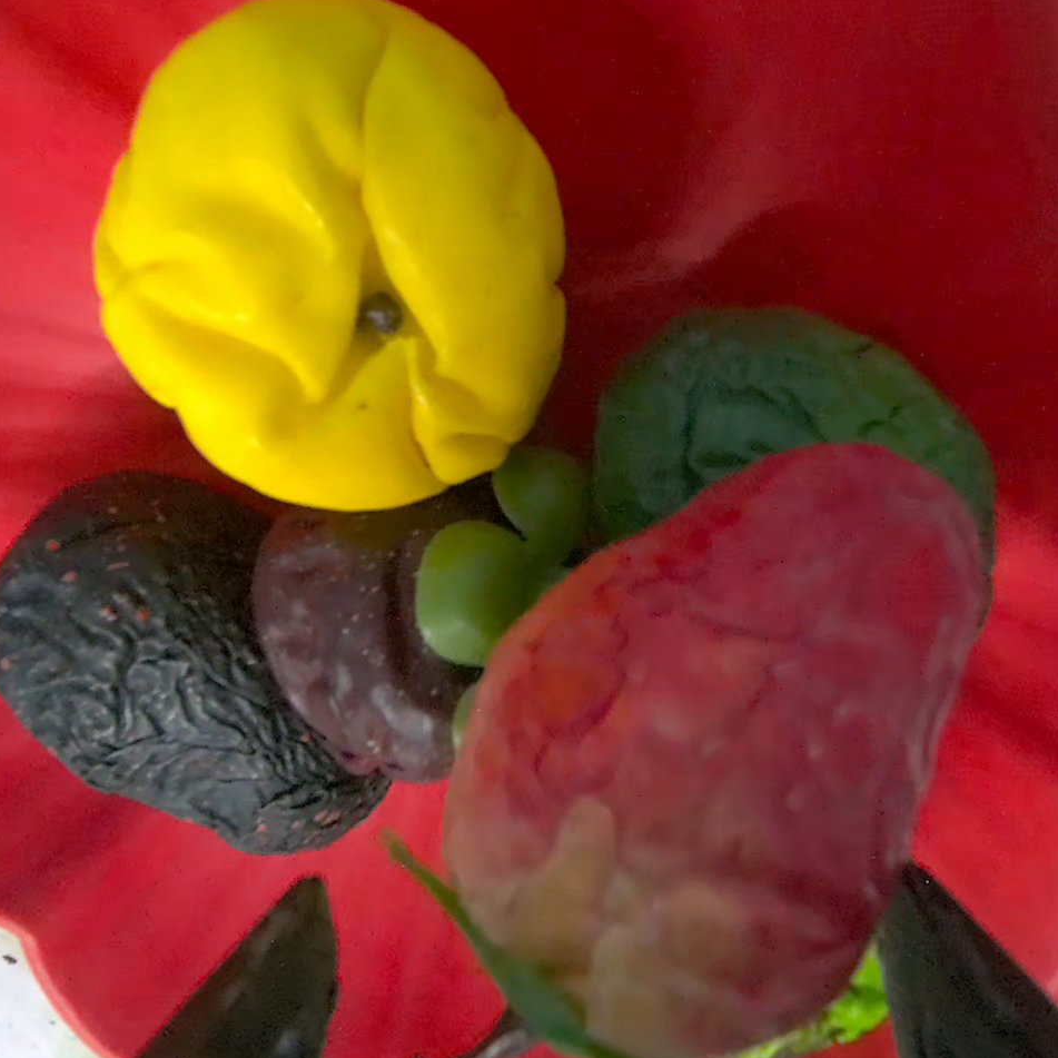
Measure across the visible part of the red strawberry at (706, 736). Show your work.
Actual size ≈ 4.9 cm
Endpoints: (487, 668), (919, 803)
Size in pixels = sqrt((919 - 487)^2 + (803 - 668)^2) = 453 px
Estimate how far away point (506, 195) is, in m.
0.095
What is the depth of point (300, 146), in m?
0.083
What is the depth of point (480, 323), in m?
0.097
